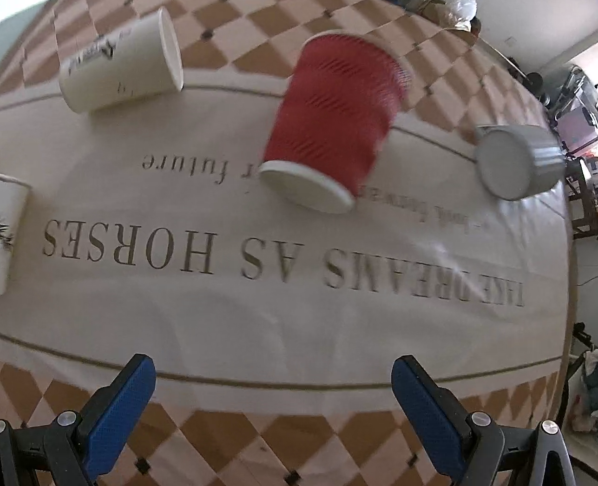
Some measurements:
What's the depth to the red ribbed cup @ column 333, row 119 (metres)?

0.153

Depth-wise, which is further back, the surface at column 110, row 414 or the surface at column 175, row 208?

surface at column 175, row 208

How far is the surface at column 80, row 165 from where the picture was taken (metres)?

0.174

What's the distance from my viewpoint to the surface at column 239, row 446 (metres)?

0.169

